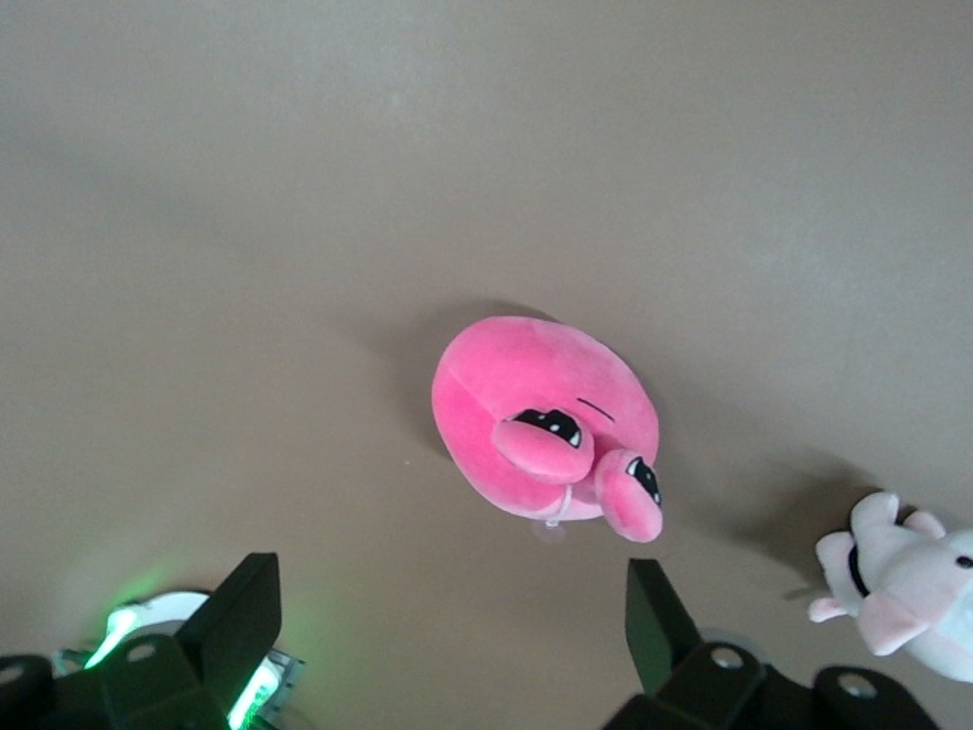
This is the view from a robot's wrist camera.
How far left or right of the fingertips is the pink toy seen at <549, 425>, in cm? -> 4.7 to the right
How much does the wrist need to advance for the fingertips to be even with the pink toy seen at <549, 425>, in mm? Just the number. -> 208
